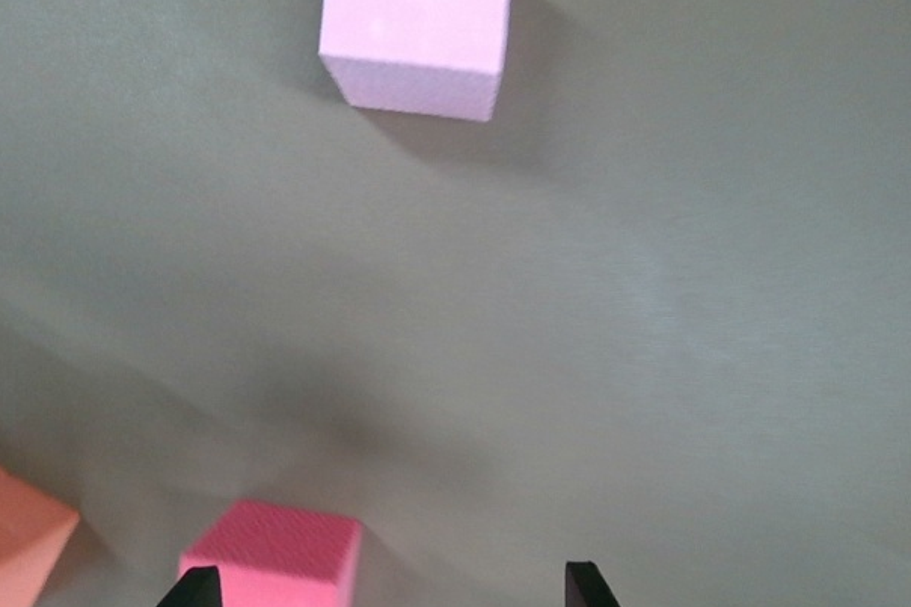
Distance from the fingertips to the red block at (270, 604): 0.076 m.
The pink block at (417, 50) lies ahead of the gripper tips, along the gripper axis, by 0.046 m.
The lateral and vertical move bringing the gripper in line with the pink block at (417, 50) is 0.006 m to the right and 0.158 m up.
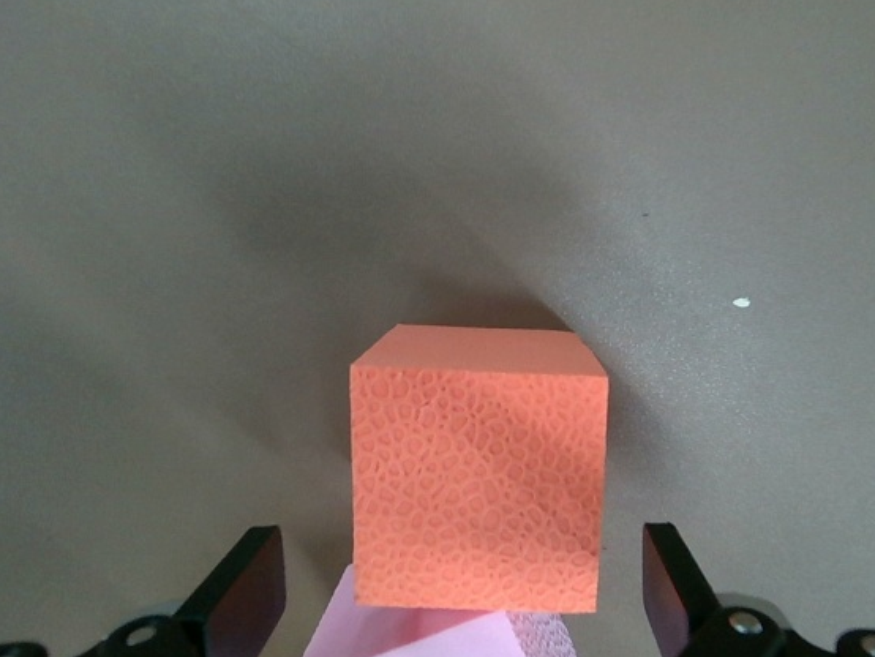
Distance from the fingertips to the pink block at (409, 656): 0.031 m.
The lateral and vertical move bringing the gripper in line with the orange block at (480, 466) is 0.006 m to the right and 0.028 m up.
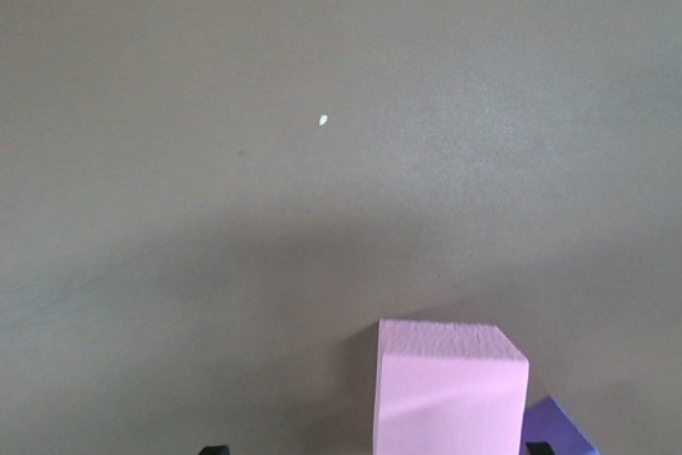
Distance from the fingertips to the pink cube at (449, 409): 0.047 m.
